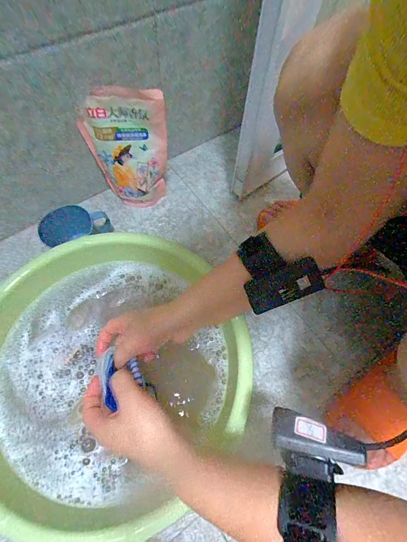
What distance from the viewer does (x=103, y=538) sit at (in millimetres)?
273

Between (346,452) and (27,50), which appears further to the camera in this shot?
(27,50)

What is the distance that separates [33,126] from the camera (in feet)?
1.43

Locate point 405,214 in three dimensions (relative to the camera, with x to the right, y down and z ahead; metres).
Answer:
(0.187, -0.053, 0.257)

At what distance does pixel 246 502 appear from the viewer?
0.646 ft

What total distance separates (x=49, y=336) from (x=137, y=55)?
425 mm

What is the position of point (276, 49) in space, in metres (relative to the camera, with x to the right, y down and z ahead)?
(0.094, -0.286, 0.358)

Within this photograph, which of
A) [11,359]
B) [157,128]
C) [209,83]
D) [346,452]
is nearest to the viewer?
[346,452]

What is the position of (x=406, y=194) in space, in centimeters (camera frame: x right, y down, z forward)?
(18.4, -6.9, 25.2)

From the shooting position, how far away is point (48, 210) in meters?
0.57

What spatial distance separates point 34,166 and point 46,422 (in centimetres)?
41.4

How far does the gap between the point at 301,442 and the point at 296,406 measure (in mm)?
240

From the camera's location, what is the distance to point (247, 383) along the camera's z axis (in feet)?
1.13

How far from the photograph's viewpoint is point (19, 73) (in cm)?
35.5

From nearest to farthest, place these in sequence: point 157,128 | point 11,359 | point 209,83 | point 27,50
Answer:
1. point 27,50
2. point 11,359
3. point 157,128
4. point 209,83

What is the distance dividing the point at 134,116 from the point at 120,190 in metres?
0.15

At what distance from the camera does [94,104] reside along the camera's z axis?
1.370 ft

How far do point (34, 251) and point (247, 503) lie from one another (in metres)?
0.55

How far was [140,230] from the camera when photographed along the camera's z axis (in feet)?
1.86

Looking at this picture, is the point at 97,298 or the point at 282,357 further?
the point at 282,357

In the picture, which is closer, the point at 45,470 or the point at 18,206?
the point at 45,470

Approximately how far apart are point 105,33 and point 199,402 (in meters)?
0.47

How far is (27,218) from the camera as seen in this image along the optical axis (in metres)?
0.55
